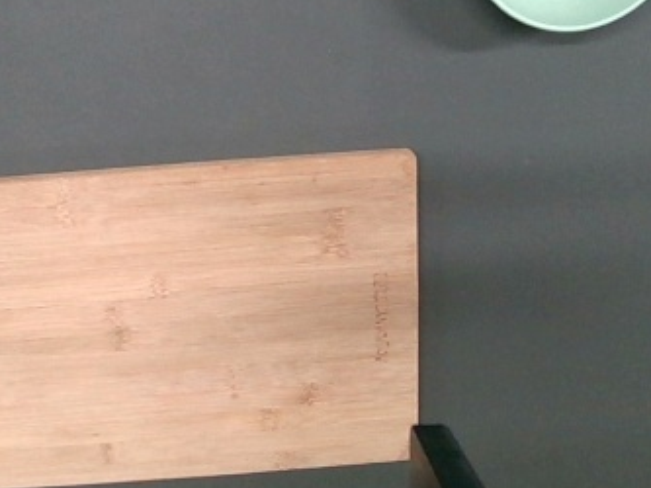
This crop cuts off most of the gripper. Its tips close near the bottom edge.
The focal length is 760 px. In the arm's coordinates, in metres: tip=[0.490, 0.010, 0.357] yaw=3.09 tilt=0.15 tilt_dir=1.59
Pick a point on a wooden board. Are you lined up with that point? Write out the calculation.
Wooden board: pixel (200, 319)
Spot straight below the gripper: (216, 158)
Gap right in the picture: about -0.015 m
Gap up in the picture: about -0.115 m
Picture right, in the arm's axes = (cos(yaw), sin(yaw)) = (cos(3.09), sin(3.09)) = (-0.999, 0.052)
Picture up, in the arm's axes = (-sin(yaw), cos(yaw)) = (-0.052, -0.999)
Move = gap right * picture right + gap up * picture up = -0.015 * (-0.999, 0.052) + (-0.115) * (-0.052, -0.999) = (0.021, 0.114) m
Target = tip + move = (0.490, 0.010) + (0.021, 0.114) = (0.511, 0.124) m
Distance to move = sqrt(0.021^2 + 0.114^2) = 0.116 m
Lined up (within 0.02 m)? 0.116 >= 0.02, so no
